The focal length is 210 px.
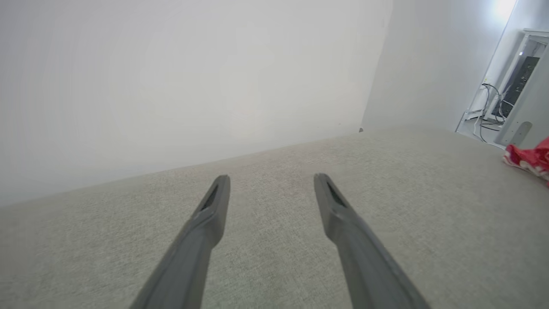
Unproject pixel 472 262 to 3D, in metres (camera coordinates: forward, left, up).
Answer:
(0.171, -0.172, -0.101)

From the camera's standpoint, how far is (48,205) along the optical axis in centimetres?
22.7

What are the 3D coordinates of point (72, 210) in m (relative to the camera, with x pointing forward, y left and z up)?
(0.220, 0.220, -0.071)

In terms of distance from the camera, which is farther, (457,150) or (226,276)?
(457,150)

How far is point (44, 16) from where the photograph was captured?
244 mm

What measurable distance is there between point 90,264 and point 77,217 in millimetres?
76

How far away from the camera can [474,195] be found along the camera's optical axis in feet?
0.82

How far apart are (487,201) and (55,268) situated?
445mm

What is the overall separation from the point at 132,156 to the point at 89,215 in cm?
19.3

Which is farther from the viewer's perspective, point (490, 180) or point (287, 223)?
point (490, 180)

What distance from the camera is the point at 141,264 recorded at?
166 mm

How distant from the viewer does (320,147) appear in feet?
1.16

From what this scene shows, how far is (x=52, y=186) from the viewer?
0.33 meters

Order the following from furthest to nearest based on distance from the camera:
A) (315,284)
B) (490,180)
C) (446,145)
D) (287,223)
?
(446,145)
(490,180)
(287,223)
(315,284)

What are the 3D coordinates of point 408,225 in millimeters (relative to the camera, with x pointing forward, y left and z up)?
(205, -134, -79)

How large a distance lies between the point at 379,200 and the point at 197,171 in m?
0.23

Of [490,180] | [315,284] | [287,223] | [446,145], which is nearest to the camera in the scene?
[315,284]

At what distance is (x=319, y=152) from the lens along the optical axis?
33.8 cm

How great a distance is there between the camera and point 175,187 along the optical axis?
257 mm

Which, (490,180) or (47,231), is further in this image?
(490,180)

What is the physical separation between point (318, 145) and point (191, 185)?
0.21m

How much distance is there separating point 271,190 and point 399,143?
0.885ft

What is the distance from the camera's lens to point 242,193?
24.4 cm
